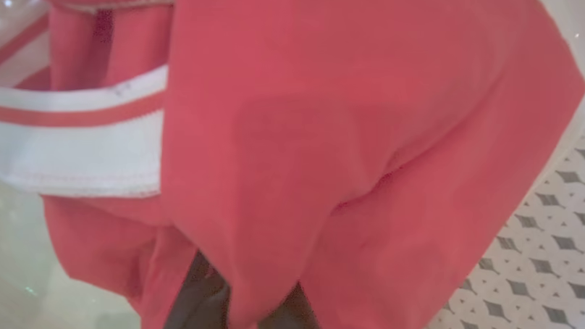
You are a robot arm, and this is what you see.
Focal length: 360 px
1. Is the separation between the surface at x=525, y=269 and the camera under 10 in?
yes
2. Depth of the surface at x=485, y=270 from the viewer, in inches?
6.7 in
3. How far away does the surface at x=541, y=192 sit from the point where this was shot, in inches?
6.7 in
